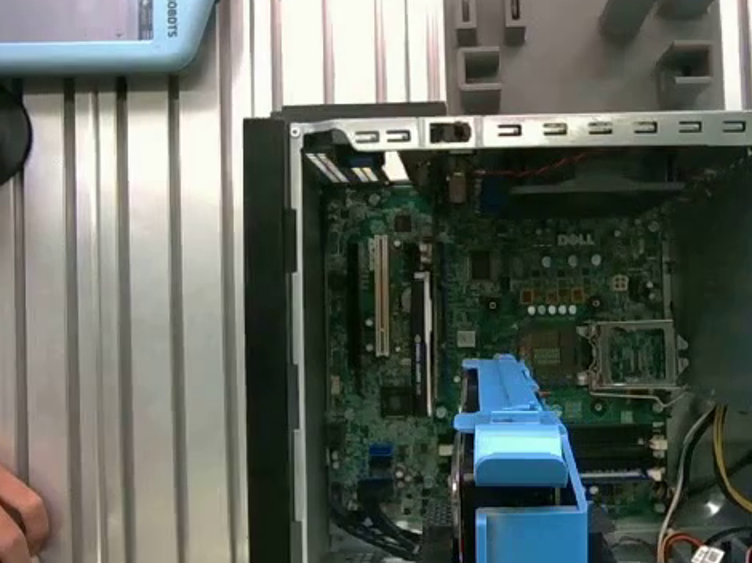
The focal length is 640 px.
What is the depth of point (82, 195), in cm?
47.9
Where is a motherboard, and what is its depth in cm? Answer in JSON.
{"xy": [432, 290], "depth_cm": 39.0}
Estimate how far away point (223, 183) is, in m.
0.481
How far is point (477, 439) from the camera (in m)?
0.134
